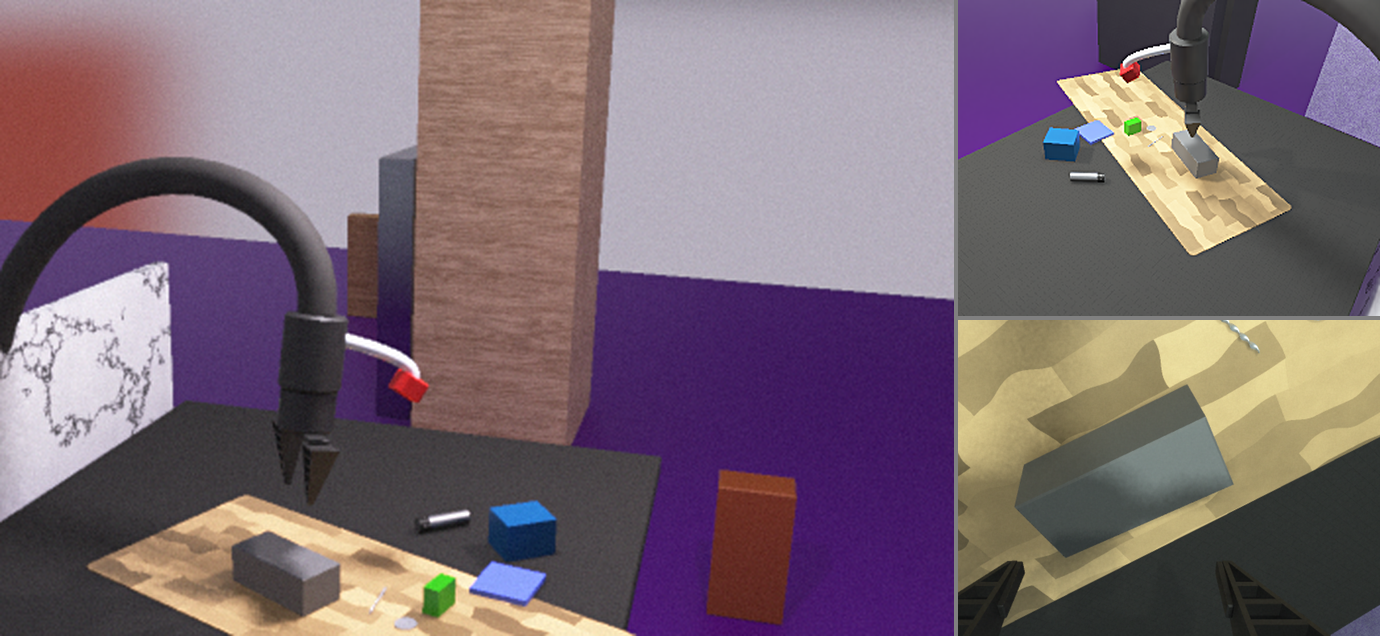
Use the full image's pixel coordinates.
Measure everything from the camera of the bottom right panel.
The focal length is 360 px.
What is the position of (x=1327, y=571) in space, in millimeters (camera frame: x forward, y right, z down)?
(363, 153, 91)

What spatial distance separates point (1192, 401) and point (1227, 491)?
9.7cm

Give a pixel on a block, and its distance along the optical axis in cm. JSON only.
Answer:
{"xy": [1123, 474], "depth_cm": 19.0}

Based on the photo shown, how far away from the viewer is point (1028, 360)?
185mm

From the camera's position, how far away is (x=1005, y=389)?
7.56 inches

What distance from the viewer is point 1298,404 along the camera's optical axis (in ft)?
0.772

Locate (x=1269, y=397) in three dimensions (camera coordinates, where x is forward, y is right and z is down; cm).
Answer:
(22.8, 6.2, -5.0)

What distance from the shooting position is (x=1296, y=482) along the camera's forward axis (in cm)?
28.0

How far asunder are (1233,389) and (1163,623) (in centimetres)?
25.3

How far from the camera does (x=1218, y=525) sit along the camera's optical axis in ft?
0.965

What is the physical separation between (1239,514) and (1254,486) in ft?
0.100

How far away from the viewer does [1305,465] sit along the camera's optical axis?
269mm

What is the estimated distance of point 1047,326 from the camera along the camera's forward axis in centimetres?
17.7

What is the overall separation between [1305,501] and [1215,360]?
14.9cm

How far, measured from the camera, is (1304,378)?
0.737 ft
